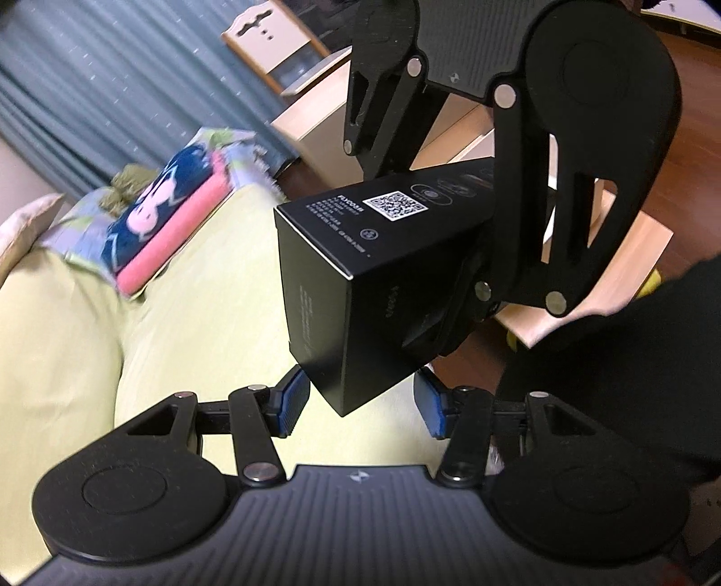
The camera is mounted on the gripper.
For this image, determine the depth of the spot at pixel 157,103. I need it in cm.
135.5 centimeters
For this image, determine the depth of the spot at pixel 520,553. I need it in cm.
3.6 centimeters
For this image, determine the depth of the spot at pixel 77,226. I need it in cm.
86.7 centimeters
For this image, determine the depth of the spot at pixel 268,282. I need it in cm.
47.9 centimeters
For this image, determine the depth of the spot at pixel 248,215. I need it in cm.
69.7 centimeters
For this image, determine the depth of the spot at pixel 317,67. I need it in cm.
145.7 centimeters
